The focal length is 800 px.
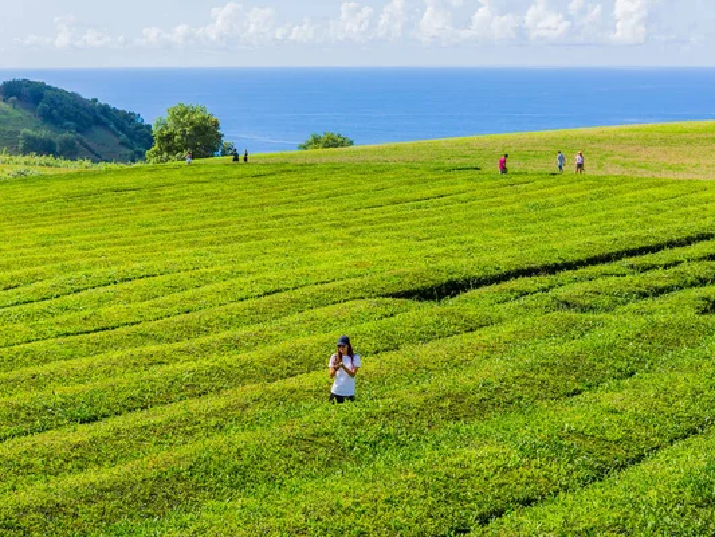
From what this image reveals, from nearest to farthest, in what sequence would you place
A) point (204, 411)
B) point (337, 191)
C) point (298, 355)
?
point (204, 411), point (298, 355), point (337, 191)

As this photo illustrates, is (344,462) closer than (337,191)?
Yes

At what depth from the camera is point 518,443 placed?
761 inches

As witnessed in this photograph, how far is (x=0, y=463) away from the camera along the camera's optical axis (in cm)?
1901

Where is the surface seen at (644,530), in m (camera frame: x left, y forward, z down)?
(-5.66, 15.73, 5.17)

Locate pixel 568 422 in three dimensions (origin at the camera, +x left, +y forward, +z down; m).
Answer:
(-5.39, 20.41, 3.93)

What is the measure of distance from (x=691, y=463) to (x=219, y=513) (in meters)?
10.5

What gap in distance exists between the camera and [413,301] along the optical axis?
108 feet

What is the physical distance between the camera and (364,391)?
23.1 meters

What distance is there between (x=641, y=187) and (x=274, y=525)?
51739 mm

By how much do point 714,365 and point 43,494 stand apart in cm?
1916

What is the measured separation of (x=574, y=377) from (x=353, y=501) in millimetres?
9668

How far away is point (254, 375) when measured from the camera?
24.6 meters

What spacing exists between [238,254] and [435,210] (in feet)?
57.6

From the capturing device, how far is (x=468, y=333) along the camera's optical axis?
28398mm

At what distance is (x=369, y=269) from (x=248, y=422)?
1702 centimetres

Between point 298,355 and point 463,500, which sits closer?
point 463,500

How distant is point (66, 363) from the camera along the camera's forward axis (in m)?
26.2

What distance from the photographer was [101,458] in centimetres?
1927

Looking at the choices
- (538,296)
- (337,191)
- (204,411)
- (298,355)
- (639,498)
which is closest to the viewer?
(639,498)

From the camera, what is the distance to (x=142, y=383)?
78.3 ft

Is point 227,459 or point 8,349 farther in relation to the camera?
point 8,349

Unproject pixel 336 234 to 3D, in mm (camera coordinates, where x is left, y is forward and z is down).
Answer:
(1295, 47928, -2061)
